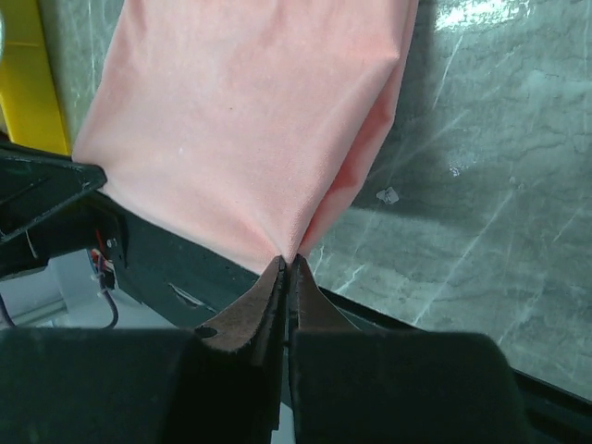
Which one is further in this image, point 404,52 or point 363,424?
point 404,52

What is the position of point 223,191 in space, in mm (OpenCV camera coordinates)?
(-44, -16, 199)

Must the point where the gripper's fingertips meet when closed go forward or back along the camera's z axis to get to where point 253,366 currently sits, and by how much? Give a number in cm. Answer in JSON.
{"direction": "back", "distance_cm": 9.6}

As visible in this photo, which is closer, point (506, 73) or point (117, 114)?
point (506, 73)

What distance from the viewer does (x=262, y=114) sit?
19.9 centimetres

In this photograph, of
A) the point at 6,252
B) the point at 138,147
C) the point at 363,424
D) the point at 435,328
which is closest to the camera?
the point at 363,424

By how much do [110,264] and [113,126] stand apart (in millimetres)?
279

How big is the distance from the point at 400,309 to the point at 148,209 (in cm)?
17.0

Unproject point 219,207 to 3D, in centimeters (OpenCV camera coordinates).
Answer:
(-4.5, -0.7, 19.7)

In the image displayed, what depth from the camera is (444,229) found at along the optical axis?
0.179m

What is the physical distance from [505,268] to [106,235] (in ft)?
1.479

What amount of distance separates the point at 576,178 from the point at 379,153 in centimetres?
8.6

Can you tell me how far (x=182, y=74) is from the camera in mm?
238

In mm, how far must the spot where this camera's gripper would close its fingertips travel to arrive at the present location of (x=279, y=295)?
47

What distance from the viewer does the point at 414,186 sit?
0.183 meters

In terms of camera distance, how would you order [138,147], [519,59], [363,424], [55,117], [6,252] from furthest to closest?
[55,117] > [6,252] > [138,147] > [519,59] > [363,424]

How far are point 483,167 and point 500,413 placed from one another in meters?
0.151

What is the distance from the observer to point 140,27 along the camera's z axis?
0.261m

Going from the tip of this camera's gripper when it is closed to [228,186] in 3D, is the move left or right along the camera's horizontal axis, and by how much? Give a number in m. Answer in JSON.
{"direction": "left", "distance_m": 0.036}

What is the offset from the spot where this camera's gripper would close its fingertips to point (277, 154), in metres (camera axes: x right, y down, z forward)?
(-0.008, -0.052, 0.036)

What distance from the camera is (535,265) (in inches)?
6.19

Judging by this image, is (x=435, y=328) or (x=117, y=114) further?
(x=117, y=114)

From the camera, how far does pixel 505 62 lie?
14.4cm

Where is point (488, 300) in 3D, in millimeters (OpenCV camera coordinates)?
(90, 39, 175)

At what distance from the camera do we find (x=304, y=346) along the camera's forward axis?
3.3 cm

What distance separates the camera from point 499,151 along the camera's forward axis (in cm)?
15.4

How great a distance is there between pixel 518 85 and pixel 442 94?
0.030m
